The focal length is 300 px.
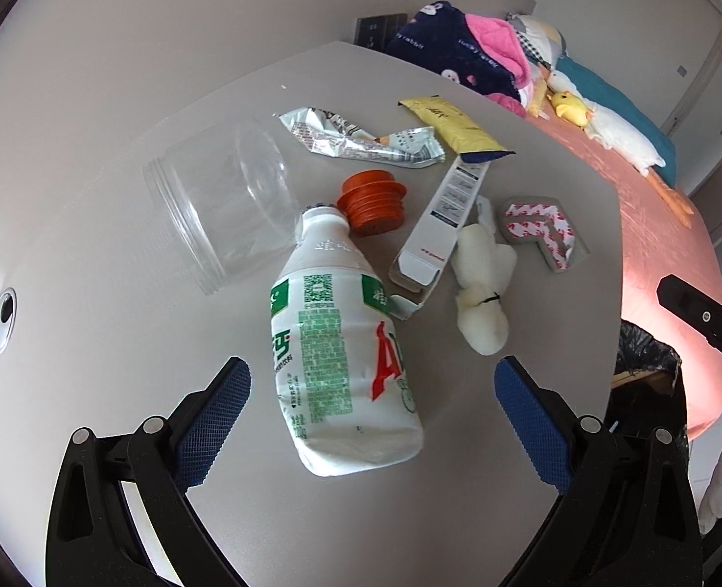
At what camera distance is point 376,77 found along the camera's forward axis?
0.31 m

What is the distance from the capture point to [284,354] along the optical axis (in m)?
0.12

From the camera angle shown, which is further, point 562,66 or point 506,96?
point 562,66

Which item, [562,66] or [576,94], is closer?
[576,94]

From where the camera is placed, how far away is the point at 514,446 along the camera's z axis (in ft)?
0.49

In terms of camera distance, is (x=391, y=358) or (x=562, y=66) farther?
(x=562, y=66)

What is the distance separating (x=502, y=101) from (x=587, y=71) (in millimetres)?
1655

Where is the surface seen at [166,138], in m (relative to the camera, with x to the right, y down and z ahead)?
(-0.194, -0.149, 0.223)

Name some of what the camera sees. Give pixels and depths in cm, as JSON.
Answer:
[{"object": "white drink bottle", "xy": [341, 363], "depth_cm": 12.1}, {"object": "orange cap", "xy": [373, 210], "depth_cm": 16.9}, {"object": "white foam wad", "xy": [483, 290], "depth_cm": 16.1}, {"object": "long white carton", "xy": [444, 226], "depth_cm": 17.7}, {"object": "grey corner guard", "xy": [539, 233], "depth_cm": 20.6}, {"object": "yellow packet", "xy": [449, 121], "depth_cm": 21.0}]

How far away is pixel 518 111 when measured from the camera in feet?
1.30

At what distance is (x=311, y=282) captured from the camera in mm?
133

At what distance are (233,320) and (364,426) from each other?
0.10m

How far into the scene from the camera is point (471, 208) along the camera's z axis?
0.20m

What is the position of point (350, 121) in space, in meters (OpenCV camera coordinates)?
(-0.011, -0.163, 0.255)

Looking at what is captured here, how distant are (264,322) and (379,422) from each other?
0.09m

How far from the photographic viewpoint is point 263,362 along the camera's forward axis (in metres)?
0.15

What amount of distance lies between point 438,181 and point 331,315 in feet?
0.53

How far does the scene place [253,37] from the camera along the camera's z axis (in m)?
0.25
